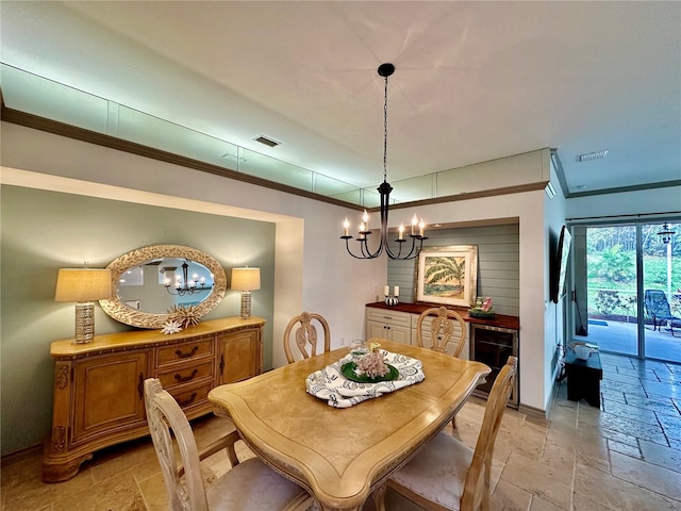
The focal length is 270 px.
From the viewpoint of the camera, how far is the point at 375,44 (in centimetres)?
178

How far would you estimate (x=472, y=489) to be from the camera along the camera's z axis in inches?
51.4

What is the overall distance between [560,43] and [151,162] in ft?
10.6

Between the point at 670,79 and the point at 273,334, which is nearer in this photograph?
the point at 670,79

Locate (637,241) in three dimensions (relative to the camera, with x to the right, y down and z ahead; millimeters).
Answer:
(5343, -258, 4898)

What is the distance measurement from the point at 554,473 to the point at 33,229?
4.77 meters

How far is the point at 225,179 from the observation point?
9.81 feet

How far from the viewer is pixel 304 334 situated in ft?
8.21

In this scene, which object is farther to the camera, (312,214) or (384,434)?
(312,214)

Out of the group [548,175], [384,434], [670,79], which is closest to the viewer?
[384,434]

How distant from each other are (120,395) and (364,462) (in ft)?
7.59

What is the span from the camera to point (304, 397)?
167 centimetres

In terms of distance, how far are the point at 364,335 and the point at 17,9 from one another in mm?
4794

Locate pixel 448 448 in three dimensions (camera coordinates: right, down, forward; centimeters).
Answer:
(66, 119, 168)

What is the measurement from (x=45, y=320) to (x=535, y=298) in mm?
4799

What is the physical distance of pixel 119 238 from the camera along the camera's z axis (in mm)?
2742

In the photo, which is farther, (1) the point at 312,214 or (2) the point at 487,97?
(1) the point at 312,214

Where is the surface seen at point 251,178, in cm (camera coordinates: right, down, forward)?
(-104, -90, 319)

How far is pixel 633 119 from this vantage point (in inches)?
102

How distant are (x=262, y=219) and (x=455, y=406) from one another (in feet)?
10.4

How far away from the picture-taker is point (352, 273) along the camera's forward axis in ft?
14.8

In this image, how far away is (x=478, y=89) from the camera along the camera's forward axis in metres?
2.19

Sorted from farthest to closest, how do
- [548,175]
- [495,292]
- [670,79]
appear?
[495,292] > [548,175] > [670,79]
